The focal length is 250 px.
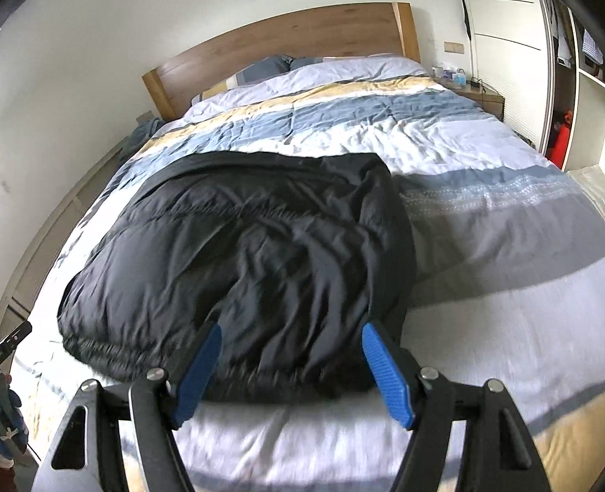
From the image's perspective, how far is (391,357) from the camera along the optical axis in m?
0.08

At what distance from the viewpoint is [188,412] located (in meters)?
0.06

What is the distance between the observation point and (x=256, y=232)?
25.1 cm

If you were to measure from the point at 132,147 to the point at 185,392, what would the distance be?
1948 mm

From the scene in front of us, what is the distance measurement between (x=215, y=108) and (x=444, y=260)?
1380 mm

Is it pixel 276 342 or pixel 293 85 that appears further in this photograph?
pixel 293 85

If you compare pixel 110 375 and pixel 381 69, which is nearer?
pixel 110 375

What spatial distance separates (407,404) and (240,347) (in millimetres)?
154

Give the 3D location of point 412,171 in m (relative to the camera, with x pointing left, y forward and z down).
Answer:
(-0.211, 0.430, -0.144)

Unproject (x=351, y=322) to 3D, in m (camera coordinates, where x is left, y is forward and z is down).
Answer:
(-0.037, 0.179, 0.057)

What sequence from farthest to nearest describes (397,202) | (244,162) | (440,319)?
(244,162), (397,202), (440,319)

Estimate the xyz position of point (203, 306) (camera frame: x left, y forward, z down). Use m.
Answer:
(0.088, 0.204, 0.054)

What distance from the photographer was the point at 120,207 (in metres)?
0.70

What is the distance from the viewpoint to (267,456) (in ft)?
0.62

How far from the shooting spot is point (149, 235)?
0.813 feet

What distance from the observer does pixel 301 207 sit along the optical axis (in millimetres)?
279

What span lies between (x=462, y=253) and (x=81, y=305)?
20.86 inches

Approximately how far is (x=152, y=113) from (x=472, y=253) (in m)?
2.15

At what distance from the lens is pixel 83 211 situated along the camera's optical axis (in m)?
1.21

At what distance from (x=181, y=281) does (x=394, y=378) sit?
201 mm

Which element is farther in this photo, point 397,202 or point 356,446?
point 397,202

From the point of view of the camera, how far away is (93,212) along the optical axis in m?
0.79

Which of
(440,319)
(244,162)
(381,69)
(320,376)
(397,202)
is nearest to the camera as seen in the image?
(320,376)
